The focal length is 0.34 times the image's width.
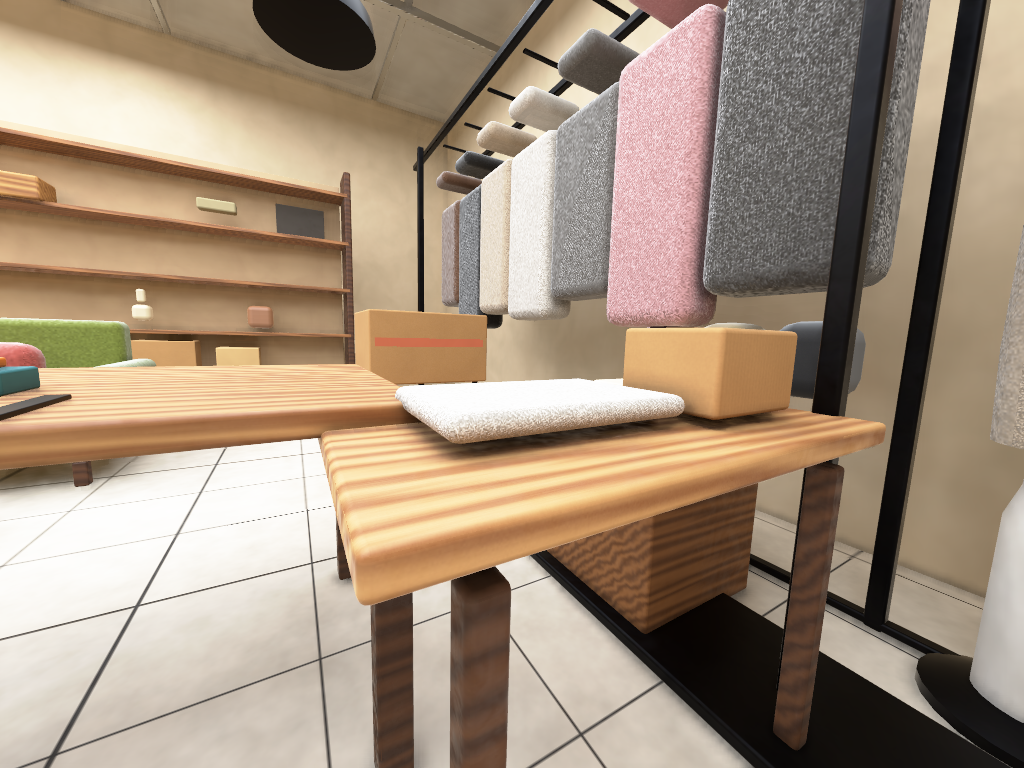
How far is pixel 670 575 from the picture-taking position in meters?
1.132

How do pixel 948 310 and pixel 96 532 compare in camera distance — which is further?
pixel 96 532

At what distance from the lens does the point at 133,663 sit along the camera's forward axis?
1011mm

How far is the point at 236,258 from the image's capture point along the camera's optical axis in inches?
154.24

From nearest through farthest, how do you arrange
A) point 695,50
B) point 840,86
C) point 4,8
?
point 840,86 → point 695,50 → point 4,8

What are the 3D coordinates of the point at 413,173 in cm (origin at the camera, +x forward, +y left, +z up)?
(545.8, 142.4, 304.3)

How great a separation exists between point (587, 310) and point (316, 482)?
232.9 cm

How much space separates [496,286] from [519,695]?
2105 millimetres

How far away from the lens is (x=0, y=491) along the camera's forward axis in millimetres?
2019

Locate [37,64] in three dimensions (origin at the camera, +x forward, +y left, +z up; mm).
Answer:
(3626, 4557, 3068)

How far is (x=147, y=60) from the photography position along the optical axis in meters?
3.988

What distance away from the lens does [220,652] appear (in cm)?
105.3

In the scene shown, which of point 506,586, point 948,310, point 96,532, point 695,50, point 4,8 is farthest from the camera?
point 4,8

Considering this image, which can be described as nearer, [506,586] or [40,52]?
[506,586]

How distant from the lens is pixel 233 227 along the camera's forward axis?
11.903ft

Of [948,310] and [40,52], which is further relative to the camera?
[40,52]

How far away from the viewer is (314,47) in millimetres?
2625

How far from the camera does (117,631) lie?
1.115 meters

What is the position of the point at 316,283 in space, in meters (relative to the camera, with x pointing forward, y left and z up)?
(4.307, 2.230, 1.147)

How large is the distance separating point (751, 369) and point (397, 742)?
0.986 metres

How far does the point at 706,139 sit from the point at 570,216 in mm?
711

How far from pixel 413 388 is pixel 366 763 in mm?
808

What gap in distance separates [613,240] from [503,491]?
1.466 metres
